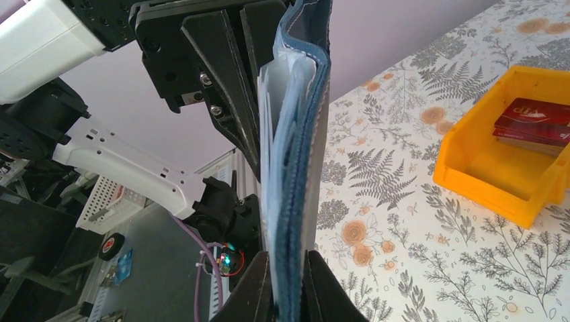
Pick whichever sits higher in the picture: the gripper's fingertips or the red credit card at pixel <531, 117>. the red credit card at pixel <531, 117>
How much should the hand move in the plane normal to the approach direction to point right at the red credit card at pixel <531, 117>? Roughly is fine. 308 mm to the right and 33 mm down
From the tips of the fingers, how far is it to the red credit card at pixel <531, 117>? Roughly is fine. about 430 mm
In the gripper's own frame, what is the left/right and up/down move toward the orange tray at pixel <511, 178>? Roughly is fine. 283 mm to the right and 104 mm down
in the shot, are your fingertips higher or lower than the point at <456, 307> higher
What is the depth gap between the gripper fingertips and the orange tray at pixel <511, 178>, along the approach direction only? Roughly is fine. about 262 mm
